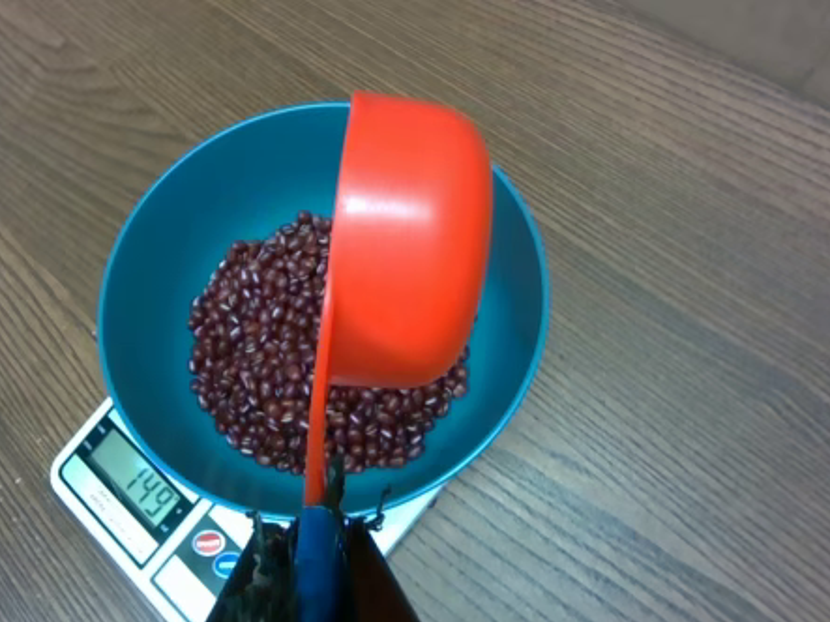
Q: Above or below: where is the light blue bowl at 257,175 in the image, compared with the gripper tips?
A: Above.
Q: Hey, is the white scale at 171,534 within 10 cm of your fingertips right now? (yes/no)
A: No.
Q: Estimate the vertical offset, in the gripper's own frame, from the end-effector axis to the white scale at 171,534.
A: Down: 13.2 cm.
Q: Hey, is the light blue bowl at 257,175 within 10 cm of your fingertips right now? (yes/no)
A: No.
